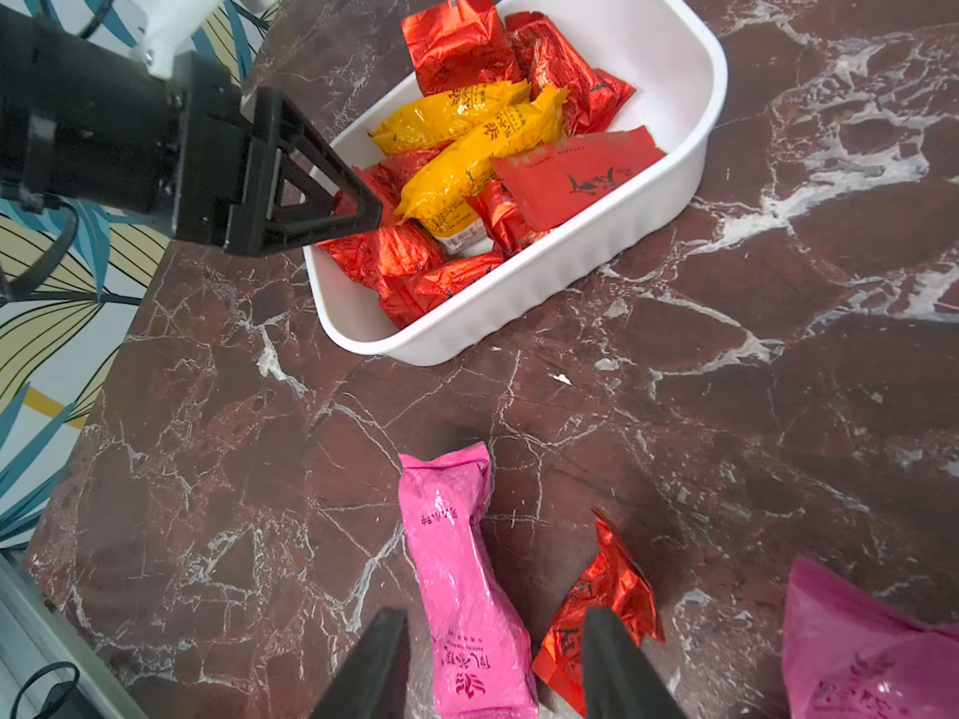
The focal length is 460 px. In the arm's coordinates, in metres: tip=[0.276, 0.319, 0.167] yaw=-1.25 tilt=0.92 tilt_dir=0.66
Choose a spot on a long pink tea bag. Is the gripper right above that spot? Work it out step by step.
Long pink tea bag: at (477, 632)
Where the gripper would land: (617, 595)
Error right in the image ≈ -0.058 m
Error up in the image ≈ -0.014 m
Image right, in the arm's axes = (cos(yaw), sin(yaw)) = (cos(-1.25), sin(-1.25)) = (0.315, -0.949)
Image up, in the arm's axes = (-sin(yaw), cos(yaw)) = (0.949, 0.315)
Move = error right * image right + error up * image up = -0.058 * (0.315, -0.949) + (-0.014) * (0.949, 0.315) = (-0.032, 0.051) m
Goal = tip + move = (0.276, 0.319) + (-0.032, 0.051) = (0.244, 0.370) m
Distance to move = sqrt((-0.032)^2 + 0.051^2) = 0.060 m
Lined up (within 0.02 m)? 0.060 >= 0.02, so no
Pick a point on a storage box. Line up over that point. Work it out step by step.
Storage box: at (622, 16)
Where the gripper would land: (617, 595)
Error right in the image ≈ 0.040 m
Error up in the image ≈ 0.298 m
Image right, in the arm's axes = (cos(yaw), sin(yaw)) = (cos(-1.25), sin(-1.25)) = (0.315, -0.949)
Image up, in the arm's axes = (-sin(yaw), cos(yaw)) = (0.949, 0.315)
Move = error right * image right + error up * image up = 0.040 * (0.315, -0.949) + 0.298 * (0.949, 0.315) = (0.295, 0.056) m
Goal = tip + move = (0.276, 0.319) + (0.295, 0.056) = (0.571, 0.375) m
Distance to move = sqrt(0.295^2 + 0.056^2) = 0.300 m
Lined up before moving (within 0.02 m)? 0.300 >= 0.02, so no
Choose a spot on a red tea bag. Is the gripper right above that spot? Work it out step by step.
Red tea bag: at (459, 45)
Where the gripper would land: (617, 595)
Error right in the image ≈ -0.049 m
Error up in the image ≈ 0.273 m
Image right, in the arm's axes = (cos(yaw), sin(yaw)) = (cos(-1.25), sin(-1.25)) = (0.315, -0.949)
Image up, in the arm's axes = (-sin(yaw), cos(yaw)) = (0.949, 0.315)
Move = error right * image right + error up * image up = -0.049 * (0.315, -0.949) + 0.273 * (0.949, 0.315) = (0.244, 0.132) m
Goal = tip + move = (0.276, 0.319) + (0.244, 0.132) = (0.520, 0.451) m
Distance to move = sqrt(0.244^2 + 0.132^2) = 0.277 m
Lined up (within 0.02 m)? 0.277 >= 0.02, so no
